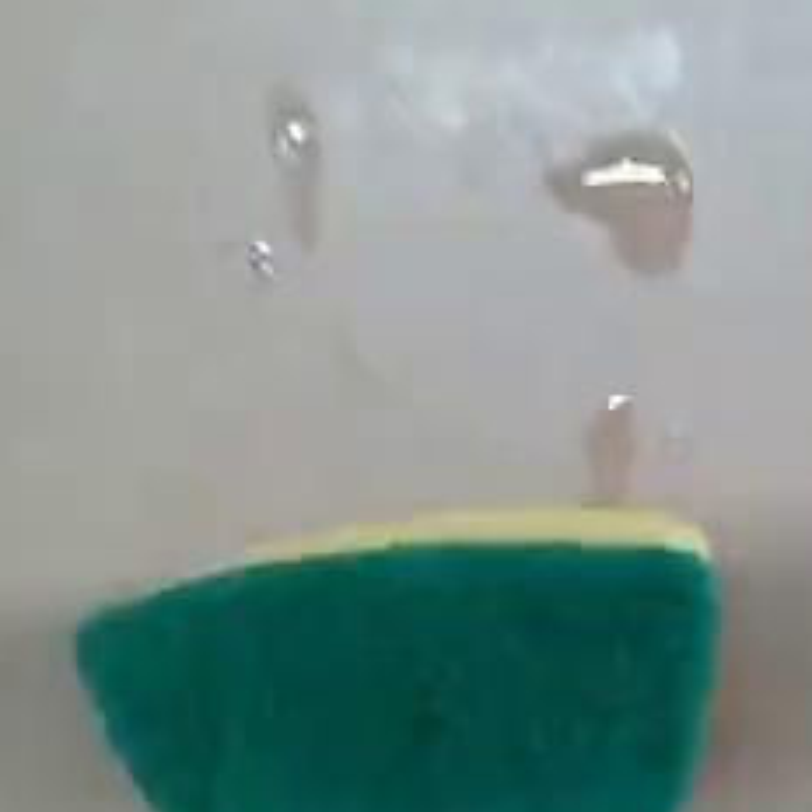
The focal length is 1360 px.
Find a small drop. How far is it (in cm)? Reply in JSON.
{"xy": [631, 187], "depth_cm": 18.6}
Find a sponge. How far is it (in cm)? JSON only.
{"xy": [428, 729], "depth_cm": 12.8}
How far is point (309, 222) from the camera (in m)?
0.188
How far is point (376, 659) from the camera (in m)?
0.129
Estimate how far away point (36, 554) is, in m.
0.196
